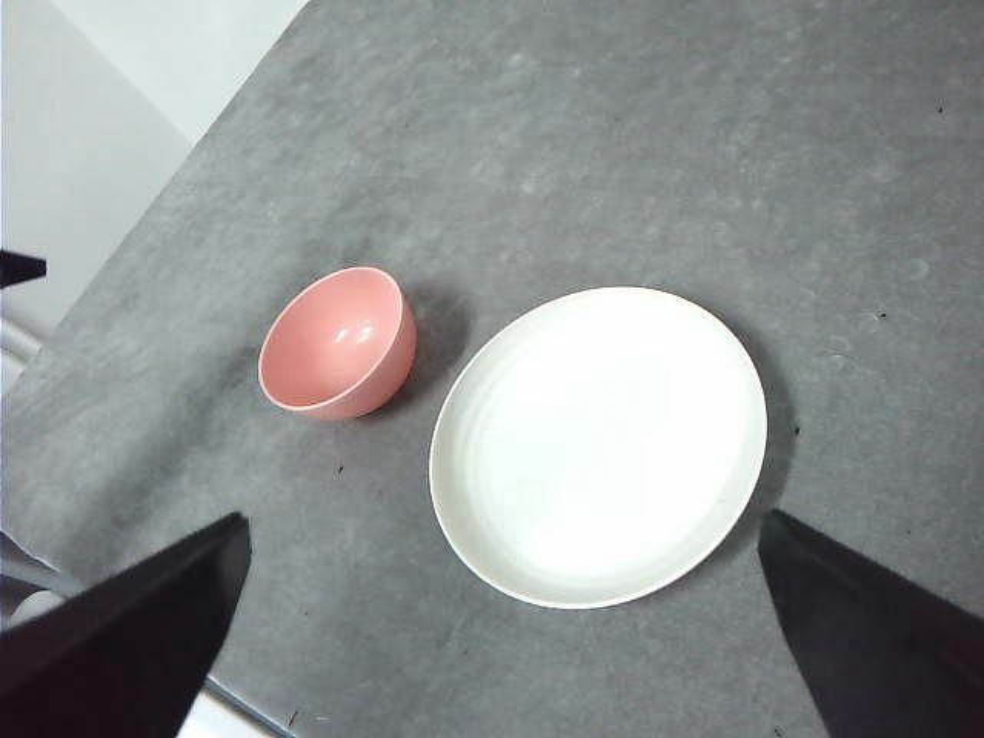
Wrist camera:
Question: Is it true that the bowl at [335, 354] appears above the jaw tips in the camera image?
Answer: Yes

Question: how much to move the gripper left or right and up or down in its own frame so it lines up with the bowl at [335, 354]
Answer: 13.2 centimetres to the left and 11.6 centimetres down

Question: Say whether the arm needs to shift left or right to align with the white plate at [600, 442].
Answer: Right

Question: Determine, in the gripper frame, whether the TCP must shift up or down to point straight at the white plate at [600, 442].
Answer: Down

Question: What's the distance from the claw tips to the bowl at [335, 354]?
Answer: About 44.4 centimetres

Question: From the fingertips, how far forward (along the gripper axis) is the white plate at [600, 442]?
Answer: About 26.6 centimetres

